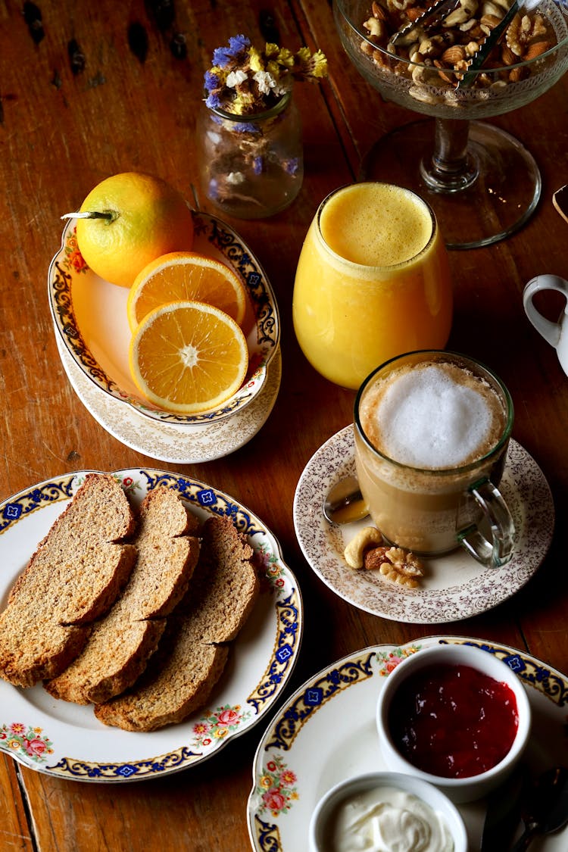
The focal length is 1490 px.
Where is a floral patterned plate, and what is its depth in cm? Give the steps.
Pixel: (442, 574)
Edges: (296, 533), (544, 553)
Span in pixels = √((544 − 296)² + (553 − 533)²) = 249 px
Physical span ≈ 14.3 cm
Depth = focal length × physical span ÷ span in pixels = 1490 × 14.3 ÷ 249 = 85.6 cm
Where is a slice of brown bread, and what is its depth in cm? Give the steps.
Pixel: (136, 605)
Edges: (87, 702), (184, 506)
Span in pixels = √((184 − 87)² + (702 − 506)²) = 219 px
Physical span ≈ 12.3 cm
Depth = focal length × physical span ÷ span in pixels = 1490 × 12.3 ÷ 219 = 83.7 cm
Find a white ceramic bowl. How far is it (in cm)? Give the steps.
Pixel: (110, 329)
Edges: (53, 316), (279, 328)
Span in pixels = √((279 − 53)² + (328 − 316)²) = 226 px
Physical span ≈ 14.6 cm
Depth = focal length × physical span ÷ span in pixels = 1490 × 14.6 ÷ 226 = 96.3 cm
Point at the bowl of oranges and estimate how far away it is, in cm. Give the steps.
Pixel: (163, 305)
Edges: (86, 198), (239, 410)
Span in pixels = √((239 − 86)² + (410 − 198)²) = 261 px
Physical span ≈ 16.5 cm
Depth = focal length × physical span ÷ span in pixels = 1490 × 16.5 ÷ 261 = 94.2 cm
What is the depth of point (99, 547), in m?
0.86
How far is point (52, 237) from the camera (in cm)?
102.4
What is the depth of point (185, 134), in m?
1.06
